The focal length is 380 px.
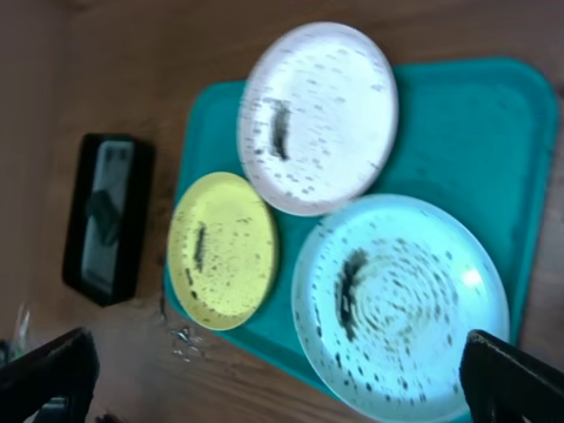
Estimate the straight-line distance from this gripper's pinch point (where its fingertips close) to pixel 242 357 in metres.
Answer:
0.378

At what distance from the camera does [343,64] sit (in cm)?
36.2

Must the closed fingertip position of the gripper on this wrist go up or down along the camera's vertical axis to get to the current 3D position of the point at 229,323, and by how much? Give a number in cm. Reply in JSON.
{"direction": "down", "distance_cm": 9.4}

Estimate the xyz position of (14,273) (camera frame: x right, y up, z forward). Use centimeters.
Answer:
(-62.2, -14.4, 87.3)

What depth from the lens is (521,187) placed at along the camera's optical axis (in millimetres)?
282

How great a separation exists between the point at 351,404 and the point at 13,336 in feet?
2.990

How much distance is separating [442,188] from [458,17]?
0.482ft

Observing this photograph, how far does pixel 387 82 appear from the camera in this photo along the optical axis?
0.329 metres

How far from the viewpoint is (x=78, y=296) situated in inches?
28.33

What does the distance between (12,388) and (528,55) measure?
35.5 centimetres

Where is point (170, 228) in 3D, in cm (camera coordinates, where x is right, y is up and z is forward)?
(-14.9, -2.3, 51.2)

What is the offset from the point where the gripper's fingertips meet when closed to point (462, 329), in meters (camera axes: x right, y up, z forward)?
(0.141, -0.057, 0.200)

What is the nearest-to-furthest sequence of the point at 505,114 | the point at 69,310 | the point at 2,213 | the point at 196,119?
the point at 505,114
the point at 196,119
the point at 69,310
the point at 2,213

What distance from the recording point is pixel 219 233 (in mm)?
478

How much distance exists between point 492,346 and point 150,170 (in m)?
0.574

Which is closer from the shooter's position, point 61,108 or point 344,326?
point 344,326

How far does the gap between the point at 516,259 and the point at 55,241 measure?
84.4cm

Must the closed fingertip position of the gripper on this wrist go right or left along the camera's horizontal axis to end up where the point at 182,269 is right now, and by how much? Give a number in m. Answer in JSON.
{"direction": "left", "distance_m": 0.132}

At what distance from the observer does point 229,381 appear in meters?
0.455

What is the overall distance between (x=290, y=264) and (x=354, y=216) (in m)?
0.095

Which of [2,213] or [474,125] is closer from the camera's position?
[474,125]

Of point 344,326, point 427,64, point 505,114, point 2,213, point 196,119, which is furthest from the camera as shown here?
point 2,213

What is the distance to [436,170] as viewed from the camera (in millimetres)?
320

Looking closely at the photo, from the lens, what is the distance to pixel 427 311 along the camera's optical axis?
0.312 meters

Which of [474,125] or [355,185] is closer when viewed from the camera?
[474,125]

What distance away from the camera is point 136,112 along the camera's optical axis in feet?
2.092

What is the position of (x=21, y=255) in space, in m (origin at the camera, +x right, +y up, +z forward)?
(-0.607, -0.103, 0.876)
